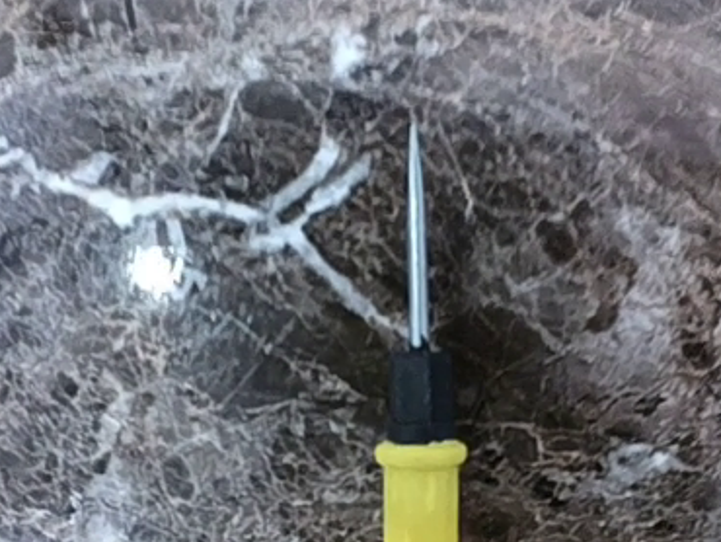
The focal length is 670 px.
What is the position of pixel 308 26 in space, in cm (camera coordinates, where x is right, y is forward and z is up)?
(-1.4, 16.6, 6.3)

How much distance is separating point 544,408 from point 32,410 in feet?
0.430

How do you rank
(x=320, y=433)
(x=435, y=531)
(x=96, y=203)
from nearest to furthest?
(x=435, y=531) → (x=320, y=433) → (x=96, y=203)

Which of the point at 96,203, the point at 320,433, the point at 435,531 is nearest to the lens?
the point at 435,531

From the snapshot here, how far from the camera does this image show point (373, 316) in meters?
0.150

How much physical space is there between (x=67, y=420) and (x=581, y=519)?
0.129m

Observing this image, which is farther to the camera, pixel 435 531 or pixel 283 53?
pixel 283 53

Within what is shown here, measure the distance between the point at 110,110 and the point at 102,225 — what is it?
3.3 cm

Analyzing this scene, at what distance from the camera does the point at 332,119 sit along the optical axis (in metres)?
0.160

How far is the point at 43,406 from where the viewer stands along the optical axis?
0.162 meters

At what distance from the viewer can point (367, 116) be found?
15.9 cm

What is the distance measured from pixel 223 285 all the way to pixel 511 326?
2.68 inches

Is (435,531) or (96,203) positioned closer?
(435,531)

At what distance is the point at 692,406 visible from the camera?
13.4 cm

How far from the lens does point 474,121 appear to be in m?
0.154

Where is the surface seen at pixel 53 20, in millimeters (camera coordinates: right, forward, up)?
(-96, 183, 77)

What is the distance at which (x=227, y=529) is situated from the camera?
0.487 feet

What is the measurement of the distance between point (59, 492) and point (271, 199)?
95 mm

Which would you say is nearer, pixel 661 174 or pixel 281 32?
pixel 661 174

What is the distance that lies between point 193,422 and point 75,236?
0.060 m

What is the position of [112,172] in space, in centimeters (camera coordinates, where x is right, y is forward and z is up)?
(-6.6, 16.9, 2.6)

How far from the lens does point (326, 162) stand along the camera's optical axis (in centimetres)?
15.9

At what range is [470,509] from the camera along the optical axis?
0.458 feet
